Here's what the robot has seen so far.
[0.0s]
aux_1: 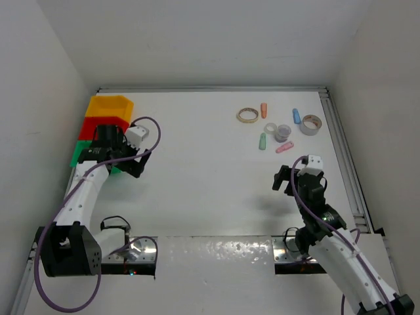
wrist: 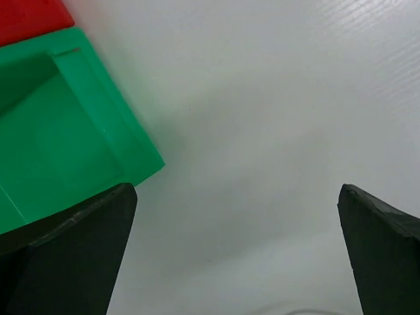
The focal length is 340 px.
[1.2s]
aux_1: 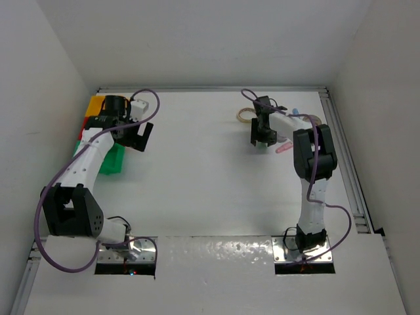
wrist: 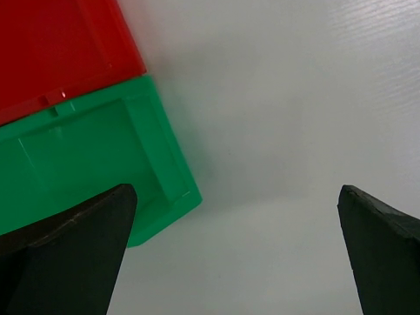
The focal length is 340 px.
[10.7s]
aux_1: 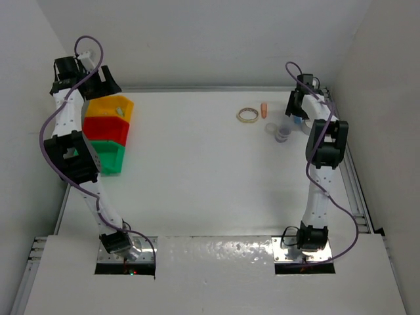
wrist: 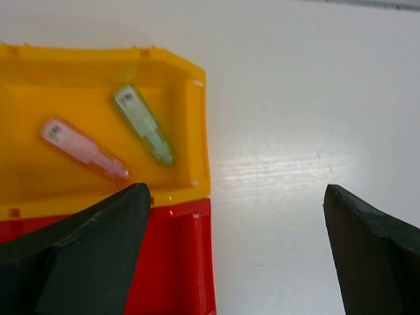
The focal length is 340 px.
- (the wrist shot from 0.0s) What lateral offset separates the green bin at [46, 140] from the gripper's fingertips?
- Left by 17.4 cm
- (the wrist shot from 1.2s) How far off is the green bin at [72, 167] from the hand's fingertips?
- About 26.2 cm
